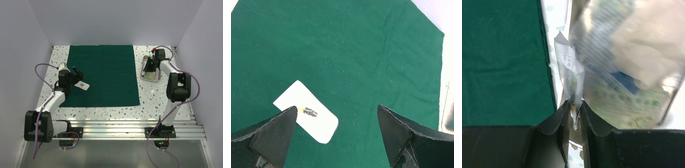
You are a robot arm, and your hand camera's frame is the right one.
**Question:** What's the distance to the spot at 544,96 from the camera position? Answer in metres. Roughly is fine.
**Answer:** 0.22 m.

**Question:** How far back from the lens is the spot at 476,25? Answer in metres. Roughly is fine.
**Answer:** 0.23 m.

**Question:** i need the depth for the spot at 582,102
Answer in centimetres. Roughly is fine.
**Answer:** 13 cm.

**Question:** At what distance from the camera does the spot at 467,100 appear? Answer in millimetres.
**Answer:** 310 mm.

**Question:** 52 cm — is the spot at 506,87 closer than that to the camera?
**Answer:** Yep.

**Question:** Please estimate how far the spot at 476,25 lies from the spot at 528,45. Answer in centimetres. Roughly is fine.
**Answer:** 11 cm.

